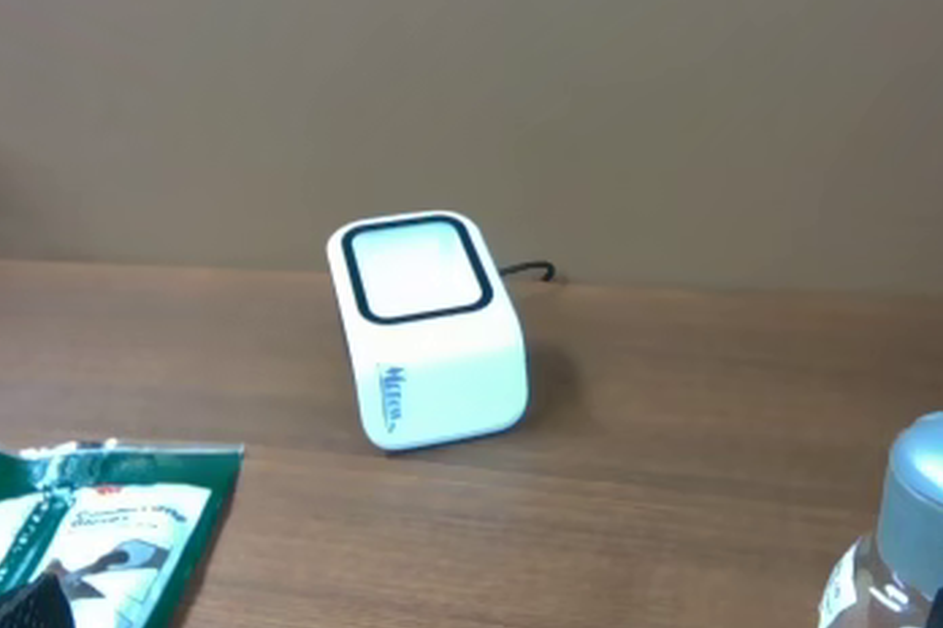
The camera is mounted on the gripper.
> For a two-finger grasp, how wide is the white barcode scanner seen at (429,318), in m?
around 0.085 m
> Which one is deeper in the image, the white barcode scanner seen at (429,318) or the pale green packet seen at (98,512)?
the white barcode scanner
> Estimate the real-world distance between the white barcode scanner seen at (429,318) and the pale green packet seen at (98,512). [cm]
around 17.7 cm
